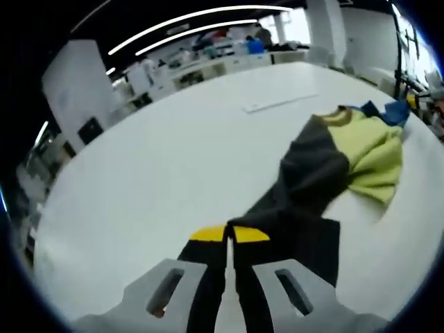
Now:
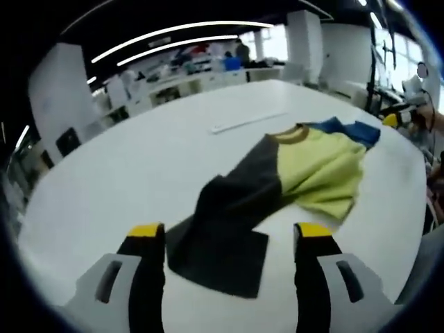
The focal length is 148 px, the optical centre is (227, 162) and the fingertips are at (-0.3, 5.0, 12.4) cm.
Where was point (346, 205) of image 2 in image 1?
[392, 191]
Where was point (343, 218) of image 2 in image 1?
[387, 203]
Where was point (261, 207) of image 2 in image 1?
[325, 191]
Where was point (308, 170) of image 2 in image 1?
[360, 153]
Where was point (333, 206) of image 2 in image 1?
[380, 191]
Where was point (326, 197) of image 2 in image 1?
[375, 182]
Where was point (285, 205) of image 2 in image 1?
[342, 189]
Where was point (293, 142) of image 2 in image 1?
[340, 124]
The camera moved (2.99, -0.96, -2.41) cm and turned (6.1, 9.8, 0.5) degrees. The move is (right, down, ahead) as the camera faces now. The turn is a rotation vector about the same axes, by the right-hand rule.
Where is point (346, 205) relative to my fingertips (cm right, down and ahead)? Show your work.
Match in image 1: (392, 191)
Lens distortion: too large to triangulate
Depth by eye ≈ 15.3 cm
Right of the camera ≈ 17.0 cm
Down from the camera ≈ 6.1 cm
From the fingertips = (right, down, depth) − fingertips = (17.0, 6.1, 15.3) − (-0.3, 5.0, 12.4) = (17.3, 1.1, 2.9) cm
Between the fingers? no
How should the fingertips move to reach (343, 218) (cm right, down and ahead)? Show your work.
Match in image 1: (387, 203)
Lens distortion: too large to triangulate
Depth by eye ≈ 16.0 cm
Right of the camera ≈ 17.5 cm
Down from the camera ≈ 8.4 cm
From the fingertips = (right, down, depth) − fingertips = (17.5, 8.4, 16.0) − (-0.3, 5.0, 12.4) = (17.8, 3.4, 3.6) cm
Between the fingers? no
